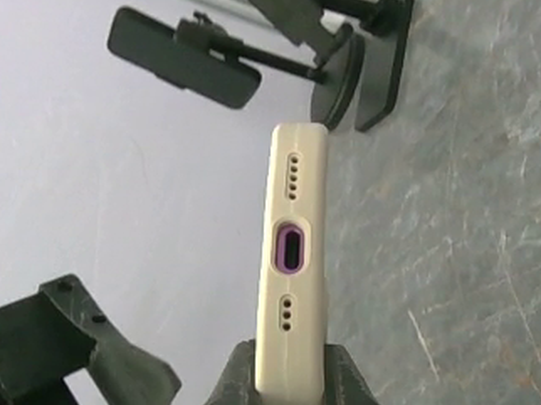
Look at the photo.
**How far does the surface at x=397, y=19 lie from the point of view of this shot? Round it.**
0.60 m

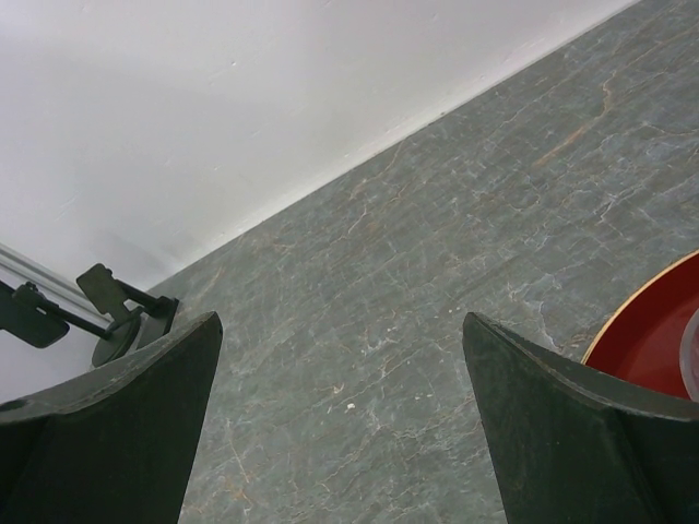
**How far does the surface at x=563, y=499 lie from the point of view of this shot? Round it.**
0.08 m

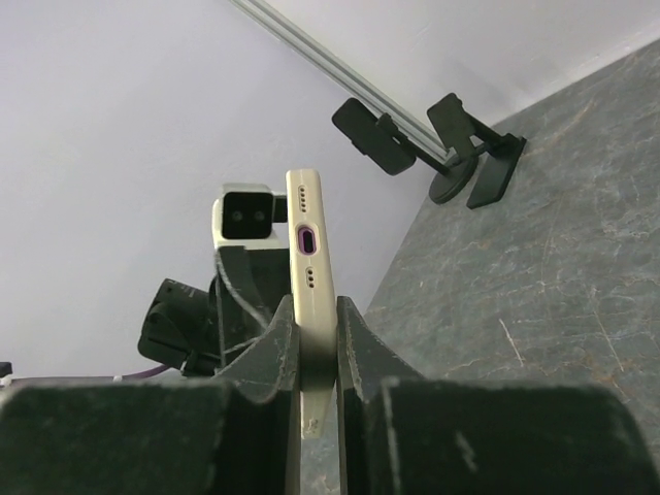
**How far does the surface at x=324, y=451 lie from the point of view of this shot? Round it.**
0.59 m

